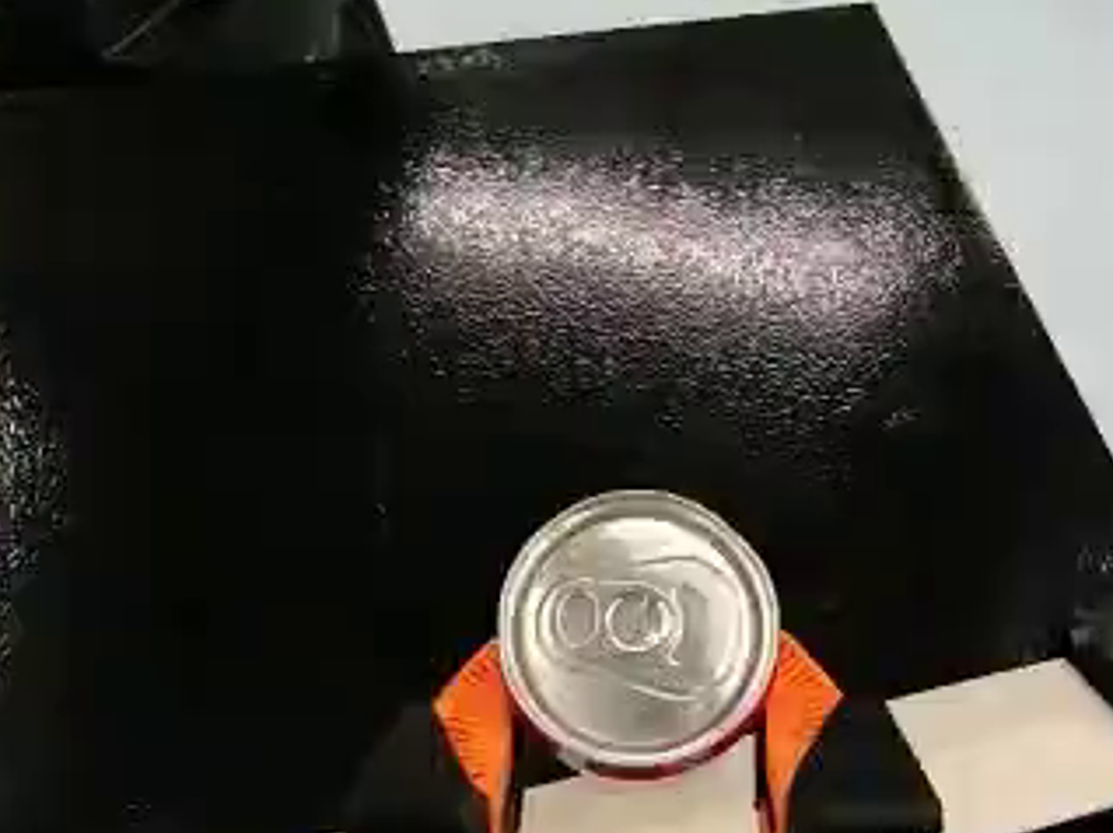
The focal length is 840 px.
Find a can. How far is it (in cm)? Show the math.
Pixel: (642, 635)
Opposite edges: (537, 533), (740, 736)
Apparent span = √((740 - 537)² + (736 - 533)²) = 287 px
True span ≈ 5.8 cm
Depth = focal length · true span / apparent span = 840 · 5.8 / 287 = 17.0 cm
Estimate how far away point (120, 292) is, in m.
0.336
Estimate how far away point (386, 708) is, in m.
0.276
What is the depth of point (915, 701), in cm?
28.4
